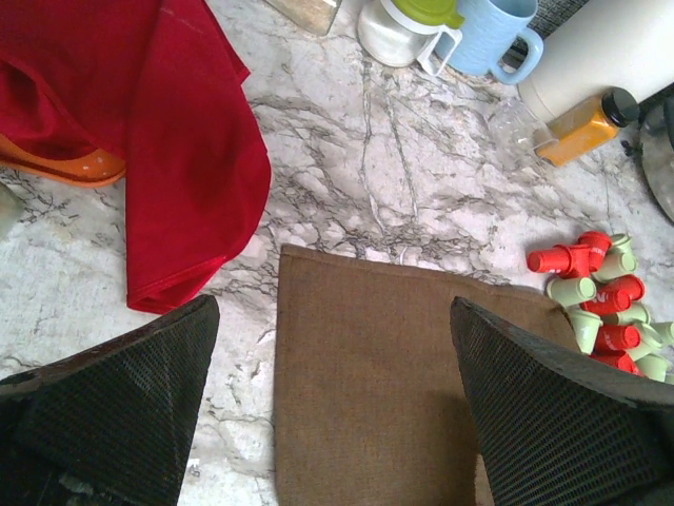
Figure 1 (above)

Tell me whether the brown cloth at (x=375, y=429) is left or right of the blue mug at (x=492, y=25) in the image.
left

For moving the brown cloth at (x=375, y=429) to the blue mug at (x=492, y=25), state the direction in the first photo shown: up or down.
up

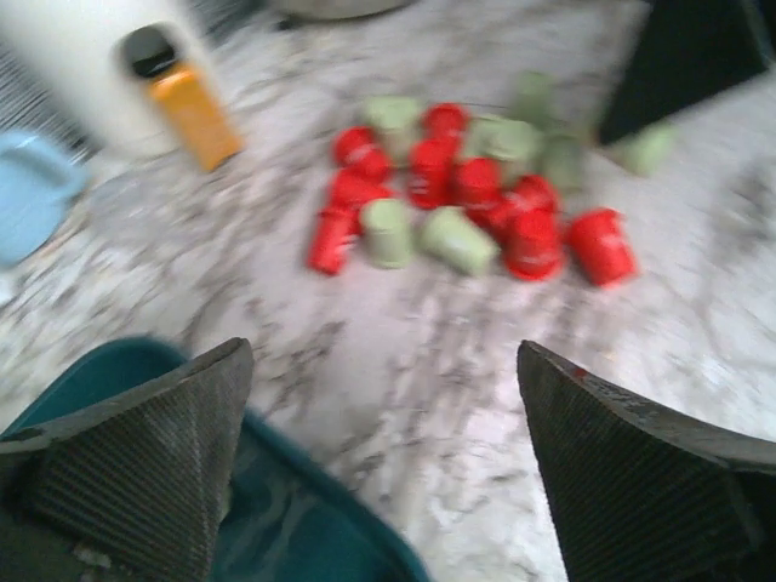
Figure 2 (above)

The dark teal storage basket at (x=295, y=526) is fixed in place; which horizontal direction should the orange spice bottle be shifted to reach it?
right

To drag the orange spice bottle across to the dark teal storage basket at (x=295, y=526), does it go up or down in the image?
down

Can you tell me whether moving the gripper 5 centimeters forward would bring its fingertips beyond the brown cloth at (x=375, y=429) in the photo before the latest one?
yes

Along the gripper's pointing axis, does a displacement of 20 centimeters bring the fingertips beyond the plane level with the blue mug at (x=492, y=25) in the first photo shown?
no

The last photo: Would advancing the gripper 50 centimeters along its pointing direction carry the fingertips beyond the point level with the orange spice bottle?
yes

